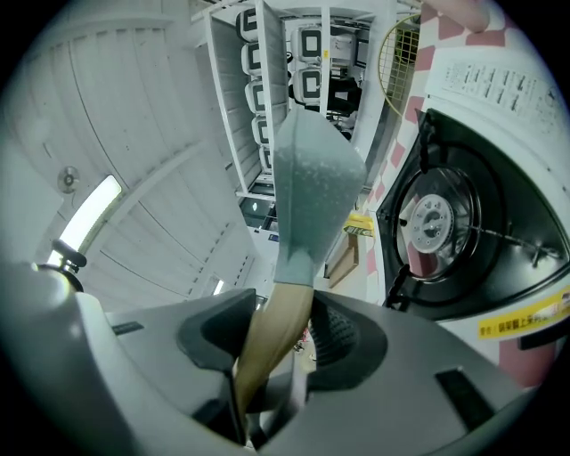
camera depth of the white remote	Not in this picture
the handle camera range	0.06 metres
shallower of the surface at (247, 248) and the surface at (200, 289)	The surface at (200, 289)
